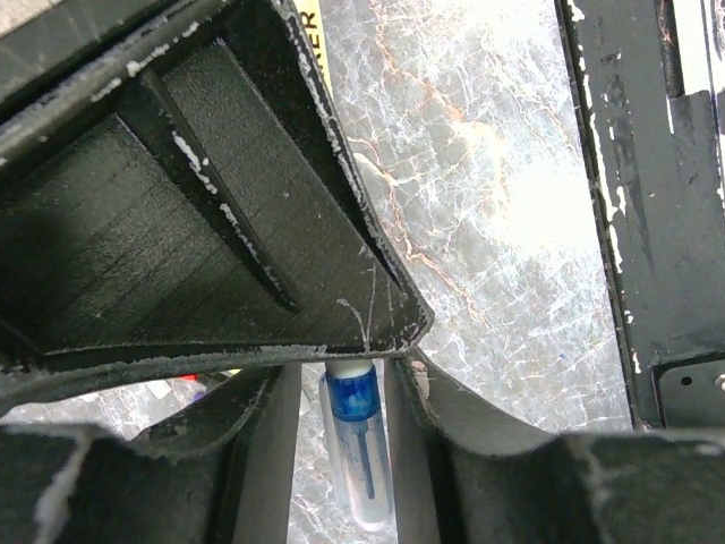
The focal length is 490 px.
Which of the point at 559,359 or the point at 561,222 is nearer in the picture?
the point at 561,222

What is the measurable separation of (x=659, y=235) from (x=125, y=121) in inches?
11.95

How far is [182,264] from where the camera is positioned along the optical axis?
3.12 inches

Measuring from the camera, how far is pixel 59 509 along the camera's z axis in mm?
31

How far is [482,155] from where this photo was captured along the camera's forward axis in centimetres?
29.2

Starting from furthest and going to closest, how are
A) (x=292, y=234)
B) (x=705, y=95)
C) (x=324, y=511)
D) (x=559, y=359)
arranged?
(x=324, y=511), (x=559, y=359), (x=705, y=95), (x=292, y=234)

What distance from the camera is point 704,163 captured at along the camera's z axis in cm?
27.5

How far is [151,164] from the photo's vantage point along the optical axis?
73mm

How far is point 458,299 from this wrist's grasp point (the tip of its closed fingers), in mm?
185

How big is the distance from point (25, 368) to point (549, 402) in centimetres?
32.8

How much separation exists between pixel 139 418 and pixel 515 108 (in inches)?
14.17

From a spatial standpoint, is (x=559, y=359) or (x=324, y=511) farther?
(x=324, y=511)

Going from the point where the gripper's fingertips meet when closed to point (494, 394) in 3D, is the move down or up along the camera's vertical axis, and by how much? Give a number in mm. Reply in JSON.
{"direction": "down", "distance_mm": 65}

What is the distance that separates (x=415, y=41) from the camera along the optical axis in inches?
11.01

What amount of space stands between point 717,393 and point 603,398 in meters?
0.064

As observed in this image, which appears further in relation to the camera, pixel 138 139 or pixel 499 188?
pixel 499 188

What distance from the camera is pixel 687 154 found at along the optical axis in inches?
10.84

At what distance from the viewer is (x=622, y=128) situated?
10.91 inches

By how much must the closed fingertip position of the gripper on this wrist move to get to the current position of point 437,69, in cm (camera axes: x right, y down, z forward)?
(5.0, -13.5, 13.3)

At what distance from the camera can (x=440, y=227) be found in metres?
0.309

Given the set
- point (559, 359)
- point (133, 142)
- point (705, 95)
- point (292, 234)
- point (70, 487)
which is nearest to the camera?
point (70, 487)

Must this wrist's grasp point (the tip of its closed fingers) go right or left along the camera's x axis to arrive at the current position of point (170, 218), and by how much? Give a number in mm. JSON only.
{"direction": "left", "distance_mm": 24}

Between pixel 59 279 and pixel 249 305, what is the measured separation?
3.1 centimetres

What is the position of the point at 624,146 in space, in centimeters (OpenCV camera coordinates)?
(14.8, -7.1, 28.0)

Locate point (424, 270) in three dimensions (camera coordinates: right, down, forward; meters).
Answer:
(0.040, -0.001, 0.319)

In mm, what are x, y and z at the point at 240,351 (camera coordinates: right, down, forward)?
(-22, 14, 88)

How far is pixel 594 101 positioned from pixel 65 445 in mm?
304
